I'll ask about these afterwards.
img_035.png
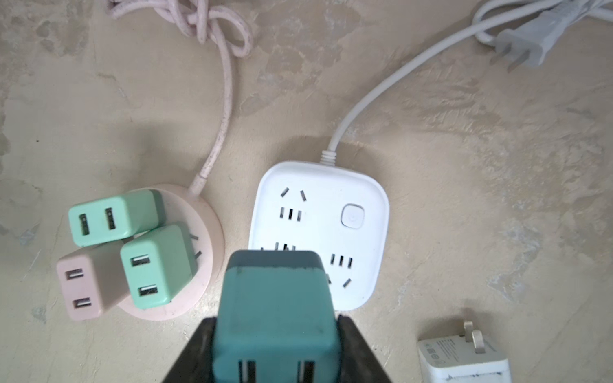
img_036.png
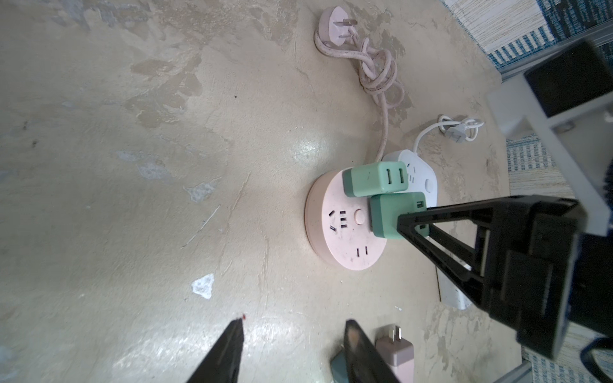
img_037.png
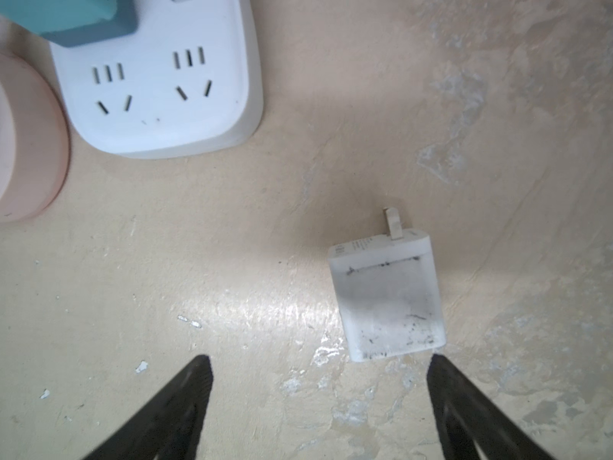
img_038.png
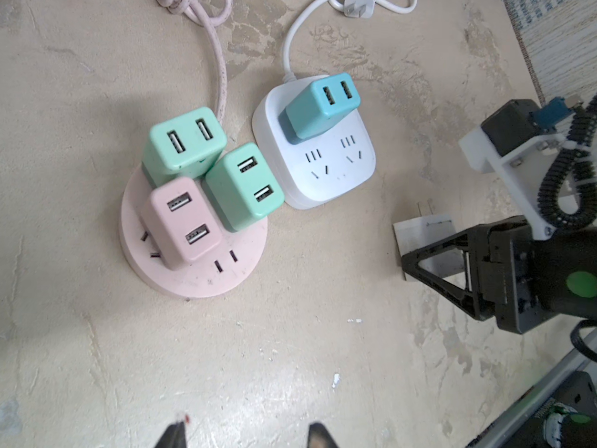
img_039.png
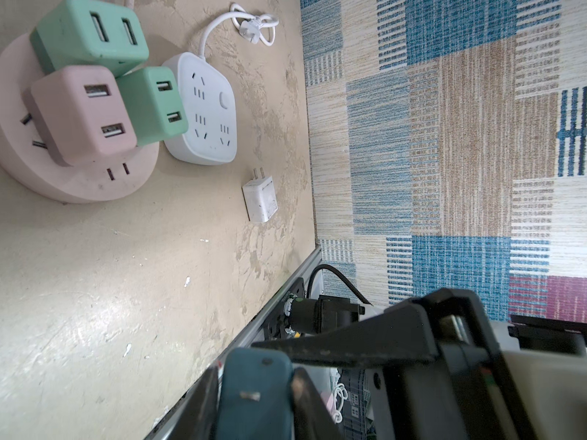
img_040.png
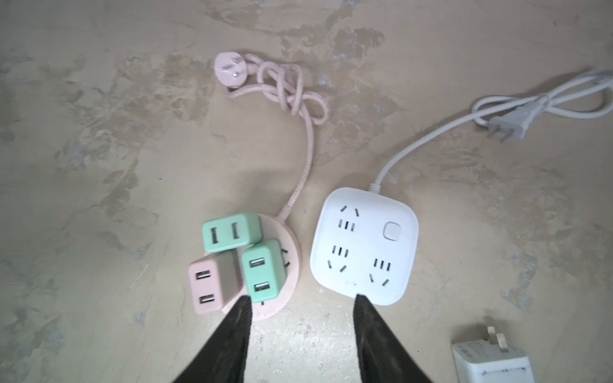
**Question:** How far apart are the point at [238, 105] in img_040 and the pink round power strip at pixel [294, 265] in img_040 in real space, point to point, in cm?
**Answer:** Around 19.2 cm.

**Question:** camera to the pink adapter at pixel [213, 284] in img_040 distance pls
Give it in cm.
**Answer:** Around 17.5 cm.

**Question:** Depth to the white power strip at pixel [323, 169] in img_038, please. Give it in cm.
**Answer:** Around 27.1 cm.

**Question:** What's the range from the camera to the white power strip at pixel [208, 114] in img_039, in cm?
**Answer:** Around 25.0 cm.

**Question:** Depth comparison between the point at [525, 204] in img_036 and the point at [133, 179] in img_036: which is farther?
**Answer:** The point at [133, 179] in img_036.

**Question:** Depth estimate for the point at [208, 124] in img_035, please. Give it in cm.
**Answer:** Around 22.3 cm.

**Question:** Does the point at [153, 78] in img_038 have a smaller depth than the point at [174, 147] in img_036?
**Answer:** Nope.

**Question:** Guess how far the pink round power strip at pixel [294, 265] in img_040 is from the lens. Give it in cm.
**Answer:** Around 21.6 cm.

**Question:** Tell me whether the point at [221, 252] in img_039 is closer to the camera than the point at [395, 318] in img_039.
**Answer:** Nope.

